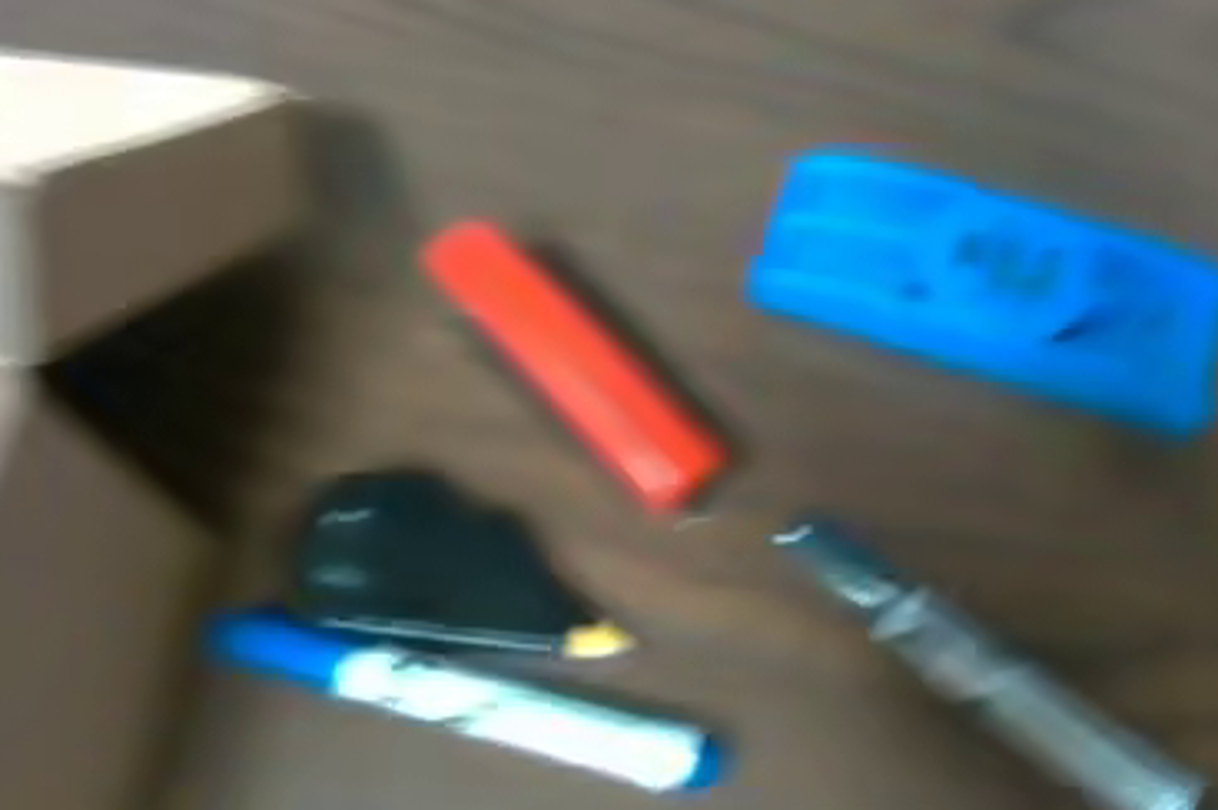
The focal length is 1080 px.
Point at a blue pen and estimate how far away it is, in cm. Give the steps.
Pixel: (642, 748)
Edge pixels: (214, 626), (722, 771)
Apparent span = √((722 - 214)² + (771 - 626)²) = 528 px
True span ≈ 14.2 cm
Depth = focal length × true span / apparent span = 1080 × 14.2 / 528 = 29.0 cm
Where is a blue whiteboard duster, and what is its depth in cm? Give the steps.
Pixel: (950, 270)
Edge pixels: (972, 370), (1025, 199)
Apparent span = √((1025 - 972)² + (370 - 199)²) = 179 px
True span ≈ 5.6 cm
Depth = focal length × true span / apparent span = 1080 × 5.6 / 179 = 33.8 cm
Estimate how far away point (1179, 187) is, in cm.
37.0
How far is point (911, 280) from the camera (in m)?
0.323
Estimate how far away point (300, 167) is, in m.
0.357
